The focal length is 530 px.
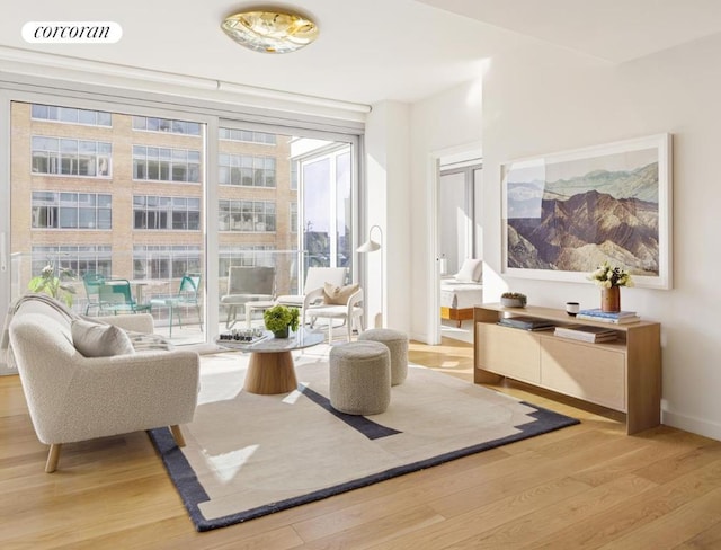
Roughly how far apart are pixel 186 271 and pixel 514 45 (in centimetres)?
374

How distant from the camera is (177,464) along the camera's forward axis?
2.69m

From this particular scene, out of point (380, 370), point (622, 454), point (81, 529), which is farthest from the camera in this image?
point (380, 370)

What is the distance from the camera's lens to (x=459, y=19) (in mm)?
3844

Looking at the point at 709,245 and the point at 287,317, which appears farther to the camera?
the point at 287,317

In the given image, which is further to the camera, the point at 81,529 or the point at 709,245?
the point at 709,245

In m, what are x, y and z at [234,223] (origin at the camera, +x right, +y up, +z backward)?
(-1.36, 0.55, -5.69)

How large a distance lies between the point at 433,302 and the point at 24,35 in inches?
174

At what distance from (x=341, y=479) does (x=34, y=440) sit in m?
1.91

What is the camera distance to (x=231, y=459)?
2770 mm

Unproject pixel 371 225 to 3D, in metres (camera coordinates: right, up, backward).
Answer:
(0.13, 0.58, -6.29)

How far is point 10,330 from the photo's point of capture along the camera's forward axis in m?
2.51

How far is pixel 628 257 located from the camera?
139 inches

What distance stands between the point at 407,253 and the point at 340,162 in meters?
1.44

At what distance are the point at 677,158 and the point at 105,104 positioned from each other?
476 centimetres

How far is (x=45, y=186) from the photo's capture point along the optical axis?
4816mm

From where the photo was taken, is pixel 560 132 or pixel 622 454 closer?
pixel 622 454

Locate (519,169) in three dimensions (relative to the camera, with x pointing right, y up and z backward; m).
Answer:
(1.31, 0.87, -4.34)

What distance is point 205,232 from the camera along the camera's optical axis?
5.50 meters

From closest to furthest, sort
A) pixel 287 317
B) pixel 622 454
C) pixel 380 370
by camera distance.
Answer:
1. pixel 622 454
2. pixel 380 370
3. pixel 287 317

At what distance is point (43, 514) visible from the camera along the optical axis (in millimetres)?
2221

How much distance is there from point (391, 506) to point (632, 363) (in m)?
1.81

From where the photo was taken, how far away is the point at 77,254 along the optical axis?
16.2ft
